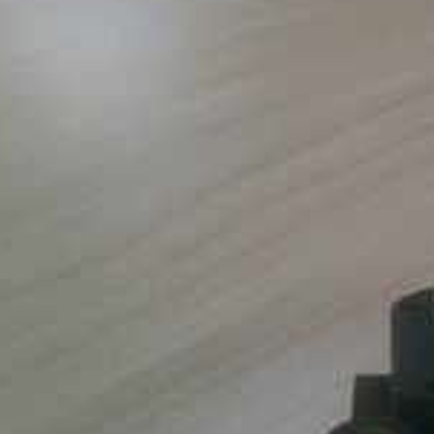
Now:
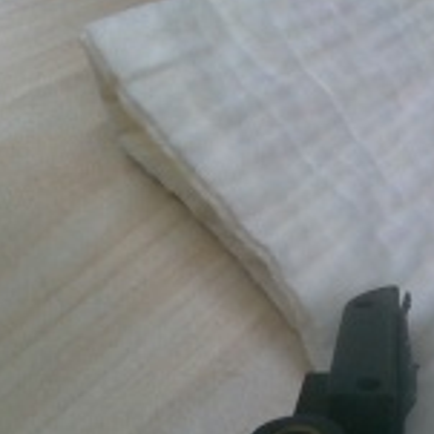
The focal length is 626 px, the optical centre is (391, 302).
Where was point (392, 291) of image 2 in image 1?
moved
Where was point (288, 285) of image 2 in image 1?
out of view
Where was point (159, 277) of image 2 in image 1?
out of view
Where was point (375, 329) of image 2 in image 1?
on the gripper
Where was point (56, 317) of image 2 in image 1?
out of view
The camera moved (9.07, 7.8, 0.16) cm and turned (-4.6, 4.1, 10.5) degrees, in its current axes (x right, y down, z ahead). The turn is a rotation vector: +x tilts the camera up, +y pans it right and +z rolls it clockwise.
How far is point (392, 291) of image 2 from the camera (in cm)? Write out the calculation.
In image 1: it moved, so can't triangulate
Depth ≈ 9.5 cm
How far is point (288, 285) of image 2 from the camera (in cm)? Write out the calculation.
In image 1: out of view, so can't triangulate
Depth ≈ 10.0 cm
